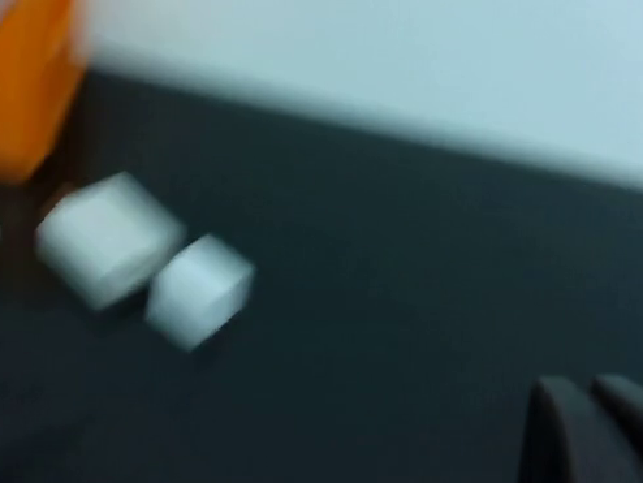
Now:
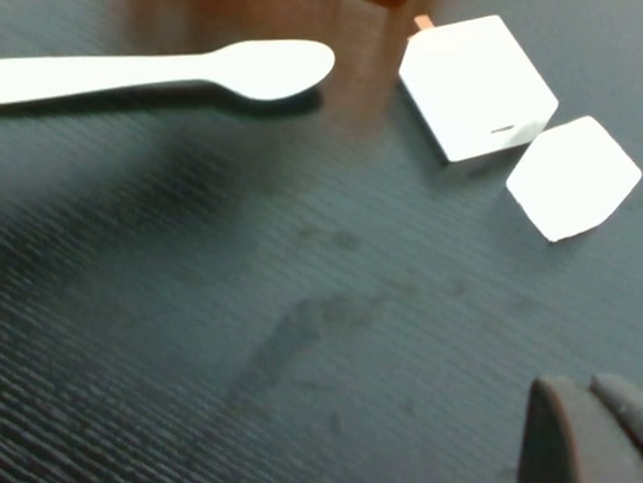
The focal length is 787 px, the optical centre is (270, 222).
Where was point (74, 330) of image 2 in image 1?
out of view
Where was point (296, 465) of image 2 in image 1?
out of view
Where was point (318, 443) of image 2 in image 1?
out of view
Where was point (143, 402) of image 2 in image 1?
out of view
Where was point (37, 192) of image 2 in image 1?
out of view
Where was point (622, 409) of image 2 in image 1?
on the gripper
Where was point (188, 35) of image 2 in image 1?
out of view
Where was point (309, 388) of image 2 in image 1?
out of view
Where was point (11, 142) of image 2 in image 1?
out of view
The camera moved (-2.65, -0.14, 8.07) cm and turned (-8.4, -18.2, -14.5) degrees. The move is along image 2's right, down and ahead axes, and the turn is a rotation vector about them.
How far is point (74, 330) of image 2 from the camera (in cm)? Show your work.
Match in image 1: out of view, so can't triangulate
Depth by eye ≈ 28.0 cm
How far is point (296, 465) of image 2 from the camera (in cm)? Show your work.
Match in image 1: out of view, so can't triangulate
Depth by eye ≈ 26.4 cm
